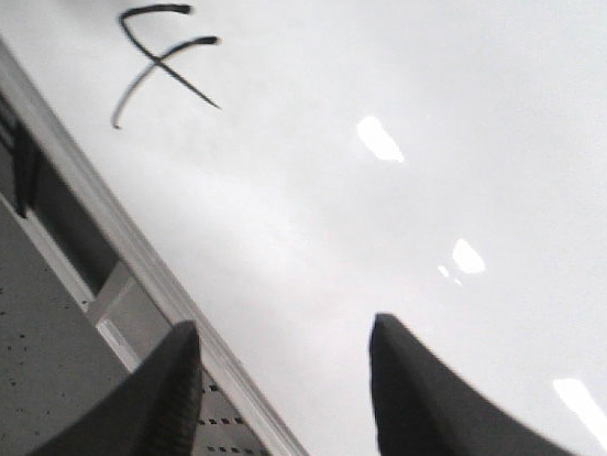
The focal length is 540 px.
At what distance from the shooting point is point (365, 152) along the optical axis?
0.272 metres

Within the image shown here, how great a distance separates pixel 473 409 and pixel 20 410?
3.568 feet

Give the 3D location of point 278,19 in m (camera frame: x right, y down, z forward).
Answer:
(-0.013, -0.105, 0.269)

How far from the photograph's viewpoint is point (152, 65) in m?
0.293

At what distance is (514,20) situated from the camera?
24.0 cm

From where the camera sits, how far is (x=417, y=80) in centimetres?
25.7

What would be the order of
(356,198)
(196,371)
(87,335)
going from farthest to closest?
(87,335)
(356,198)
(196,371)

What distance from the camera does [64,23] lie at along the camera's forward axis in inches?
11.84

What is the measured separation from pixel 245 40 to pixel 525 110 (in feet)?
0.462

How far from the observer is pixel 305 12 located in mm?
265

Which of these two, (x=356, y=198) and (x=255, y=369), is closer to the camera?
(x=356, y=198)

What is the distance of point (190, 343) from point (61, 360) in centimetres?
105.6

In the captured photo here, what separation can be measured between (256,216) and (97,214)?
97 millimetres

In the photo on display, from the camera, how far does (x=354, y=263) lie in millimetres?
287

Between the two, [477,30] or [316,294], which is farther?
[316,294]

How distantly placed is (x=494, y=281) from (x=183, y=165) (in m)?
0.176

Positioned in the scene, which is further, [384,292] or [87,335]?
[87,335]

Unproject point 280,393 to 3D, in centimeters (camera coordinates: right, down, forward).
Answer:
(-1.3, 9.6, 31.7)

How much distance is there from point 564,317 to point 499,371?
0.042 m

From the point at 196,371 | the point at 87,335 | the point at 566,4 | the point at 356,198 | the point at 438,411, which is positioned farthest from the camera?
the point at 87,335

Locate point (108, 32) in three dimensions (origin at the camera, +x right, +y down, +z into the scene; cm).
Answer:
(-10.8, -10.8, 29.5)

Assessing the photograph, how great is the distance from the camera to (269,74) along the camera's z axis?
277 mm

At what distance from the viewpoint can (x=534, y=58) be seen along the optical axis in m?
0.242
